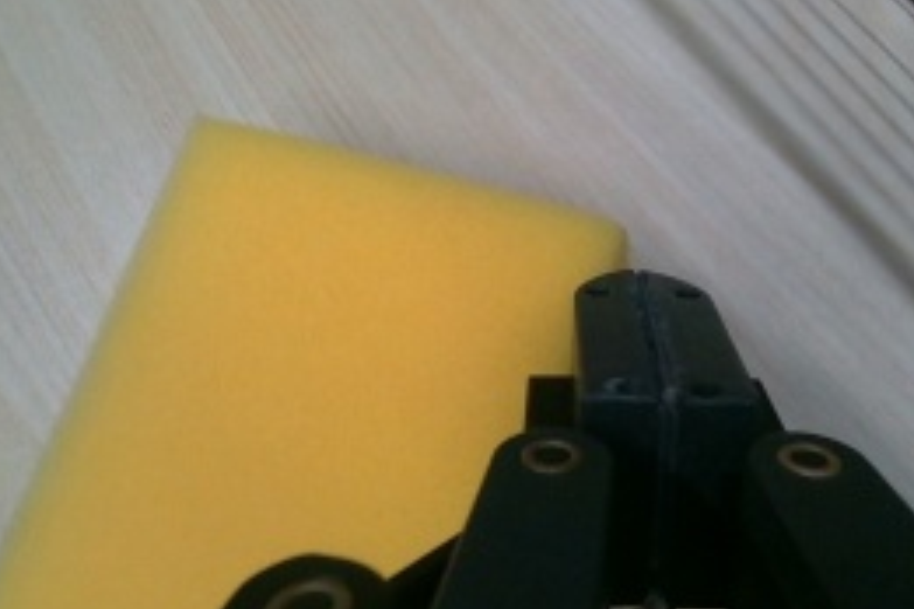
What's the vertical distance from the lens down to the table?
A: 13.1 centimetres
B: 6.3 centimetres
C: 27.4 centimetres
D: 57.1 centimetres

A

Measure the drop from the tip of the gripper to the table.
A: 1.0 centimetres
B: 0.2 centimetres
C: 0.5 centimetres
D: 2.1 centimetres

D

